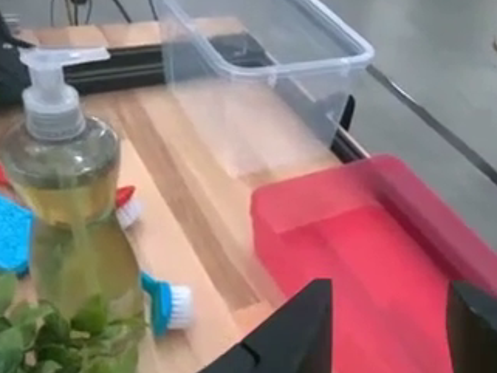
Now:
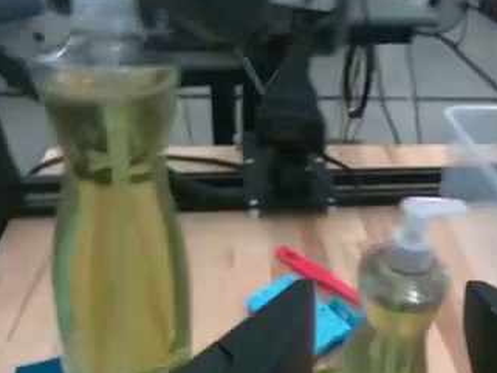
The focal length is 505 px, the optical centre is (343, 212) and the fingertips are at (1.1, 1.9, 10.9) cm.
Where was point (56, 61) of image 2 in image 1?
out of view
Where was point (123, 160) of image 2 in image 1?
out of view
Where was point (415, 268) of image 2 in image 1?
[67, 134]
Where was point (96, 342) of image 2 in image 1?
out of view
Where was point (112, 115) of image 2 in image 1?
out of view
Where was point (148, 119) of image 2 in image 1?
out of view
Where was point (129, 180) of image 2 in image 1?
out of view
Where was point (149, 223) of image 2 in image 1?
out of view
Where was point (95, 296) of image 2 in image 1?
out of view
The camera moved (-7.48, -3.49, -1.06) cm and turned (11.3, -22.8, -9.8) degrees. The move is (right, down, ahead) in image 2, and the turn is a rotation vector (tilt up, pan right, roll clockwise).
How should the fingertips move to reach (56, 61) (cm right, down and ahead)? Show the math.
Match in image 1: out of view, so can't triangulate
Estimated depth ≈ 23.4 cm
Right of the camera = (x - centre x) × depth / focal length = (56 - 343) × 23.4 / 505 = -13.3 cm
Down from the camera = (y - centre y) × depth / focal length = (61 - 212) × 23.4 / 505 = -7.0 cm
Offset = (right, down, depth) - fingertips = (-13.3, -7.0, 23.4) - (1.1, 1.9, 10.9) = (-14.4, -8.9, 12.5) cm
Is that point where the fingertips would close? no
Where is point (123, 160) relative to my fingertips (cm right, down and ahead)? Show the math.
Match in image 1: out of view, so can't triangulate
Estimated depth ≈ 24.5 cm
Right of the camera = (x - centre x) × depth / focal length = (123 - 343) × 24.5 / 505 = -10.7 cm
Down from the camera = (y - centre y) × depth / focal length = (160 - 212) × 24.5 / 505 = -2.5 cm
Offset = (right, down, depth) - fingertips = (-10.7, -2.5, 24.5) - (1.1, 1.9, 10.9) = (-11.8, -4.4, 13.6) cm
Is that point where the fingertips would close? no
